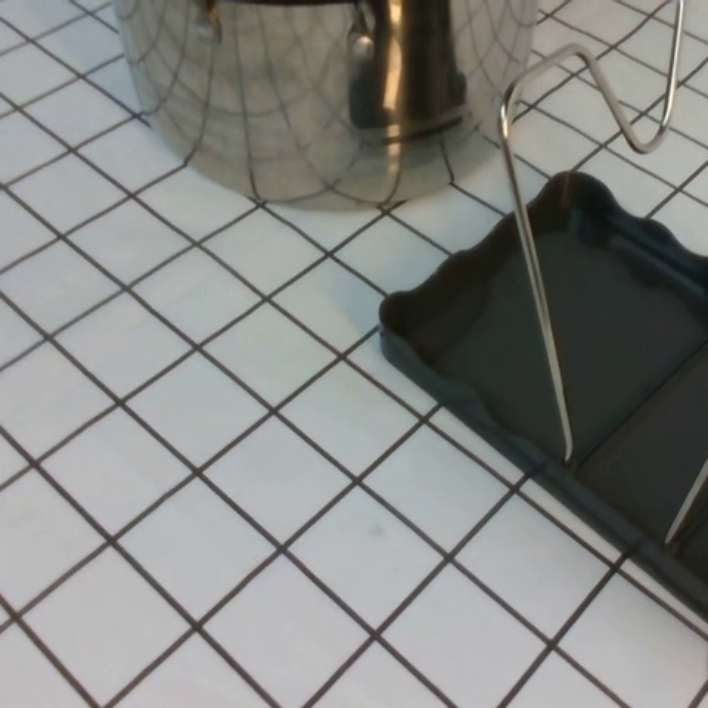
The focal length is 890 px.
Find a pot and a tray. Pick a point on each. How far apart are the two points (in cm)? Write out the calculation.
Pot: pixel (300, 103), depth ≈ 38.5 cm
Tray: pixel (478, 331), depth ≈ 40.3 cm
Gap across the image ≈ 12.4 cm
Depth gap = 40.3 − 38.5 = 1.8 cm
Total distance = √(gap across the image² + depth gap²) = √(12.4² + 1.8²) = 12.5 cm
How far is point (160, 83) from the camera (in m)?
0.412
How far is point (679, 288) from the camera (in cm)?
42.6
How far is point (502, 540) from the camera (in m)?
0.344
